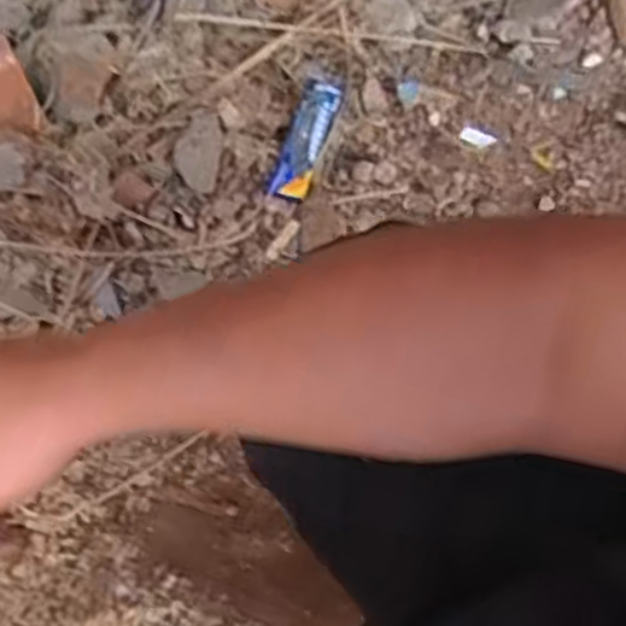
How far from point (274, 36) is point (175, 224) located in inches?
12.23

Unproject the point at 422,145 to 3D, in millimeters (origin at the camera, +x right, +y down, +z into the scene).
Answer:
(134, -205, 1061)

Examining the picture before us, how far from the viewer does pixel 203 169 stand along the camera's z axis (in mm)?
1042

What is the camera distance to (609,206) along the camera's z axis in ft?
3.292

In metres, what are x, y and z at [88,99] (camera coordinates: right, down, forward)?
(-0.280, -0.267, 1.071)

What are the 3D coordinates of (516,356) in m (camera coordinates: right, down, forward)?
(0.083, 0.017, 0.358)

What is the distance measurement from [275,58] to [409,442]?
0.839 m

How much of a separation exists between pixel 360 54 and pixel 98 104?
348 mm

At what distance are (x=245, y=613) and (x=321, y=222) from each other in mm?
432

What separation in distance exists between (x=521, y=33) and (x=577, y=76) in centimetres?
9.6

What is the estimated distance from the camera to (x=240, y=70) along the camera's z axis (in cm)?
112.4

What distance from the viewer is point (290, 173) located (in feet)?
3.320

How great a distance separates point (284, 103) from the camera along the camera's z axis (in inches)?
43.35

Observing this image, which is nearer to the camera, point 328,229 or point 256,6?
point 328,229

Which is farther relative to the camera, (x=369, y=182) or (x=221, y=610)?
(x=369, y=182)

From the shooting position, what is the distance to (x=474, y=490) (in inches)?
18.18

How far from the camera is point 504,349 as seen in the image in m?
0.358

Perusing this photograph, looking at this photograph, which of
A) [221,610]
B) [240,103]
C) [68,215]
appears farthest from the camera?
[240,103]

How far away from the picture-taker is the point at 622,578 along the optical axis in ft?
1.263

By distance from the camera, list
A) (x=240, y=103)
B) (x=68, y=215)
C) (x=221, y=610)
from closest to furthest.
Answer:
(x=221, y=610) → (x=68, y=215) → (x=240, y=103)

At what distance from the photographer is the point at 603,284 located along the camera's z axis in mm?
337

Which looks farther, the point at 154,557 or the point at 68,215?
the point at 68,215

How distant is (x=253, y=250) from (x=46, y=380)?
0.620 metres
